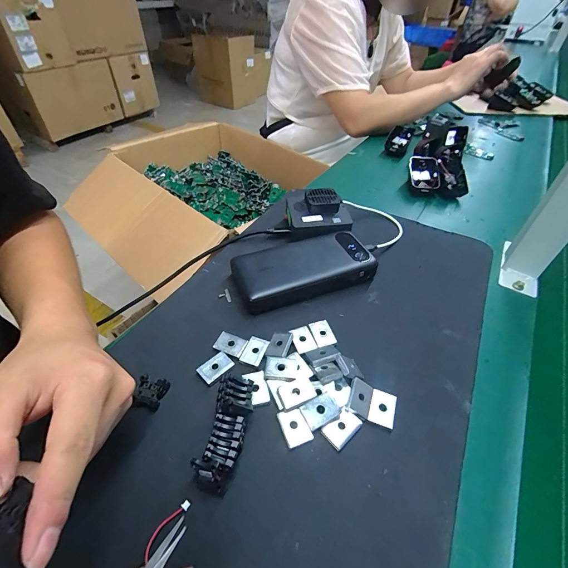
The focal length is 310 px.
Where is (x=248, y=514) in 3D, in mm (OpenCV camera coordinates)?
(-23, 151, 204)

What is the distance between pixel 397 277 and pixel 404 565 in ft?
0.862

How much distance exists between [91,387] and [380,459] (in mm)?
200

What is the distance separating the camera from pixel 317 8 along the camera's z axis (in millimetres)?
650

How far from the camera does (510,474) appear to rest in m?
0.229

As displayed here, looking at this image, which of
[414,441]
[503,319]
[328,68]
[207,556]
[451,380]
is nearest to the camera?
[207,556]

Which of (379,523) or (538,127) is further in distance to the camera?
(538,127)

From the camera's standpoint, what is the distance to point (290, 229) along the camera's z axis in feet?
1.328

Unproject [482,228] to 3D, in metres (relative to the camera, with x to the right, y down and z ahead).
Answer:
(0.289, -0.082, 0.451)

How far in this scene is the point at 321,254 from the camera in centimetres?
35.9

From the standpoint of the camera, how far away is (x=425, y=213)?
0.481 m

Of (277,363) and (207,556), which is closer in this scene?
(207,556)

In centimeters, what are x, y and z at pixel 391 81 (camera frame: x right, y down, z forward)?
(33.8, -64.1, 97.8)

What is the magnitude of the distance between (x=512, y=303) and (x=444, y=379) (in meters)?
0.151

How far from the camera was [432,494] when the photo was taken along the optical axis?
21.4cm

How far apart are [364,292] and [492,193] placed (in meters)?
0.375

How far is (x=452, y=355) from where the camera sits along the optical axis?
29.2 cm

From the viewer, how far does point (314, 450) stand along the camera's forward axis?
230mm

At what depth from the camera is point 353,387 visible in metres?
0.257

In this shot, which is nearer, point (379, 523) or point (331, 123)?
point (379, 523)

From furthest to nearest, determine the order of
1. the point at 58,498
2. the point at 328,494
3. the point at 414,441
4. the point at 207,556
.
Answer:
the point at 414,441 > the point at 328,494 > the point at 207,556 > the point at 58,498

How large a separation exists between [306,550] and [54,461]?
15.3 cm

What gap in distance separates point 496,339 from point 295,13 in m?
0.791
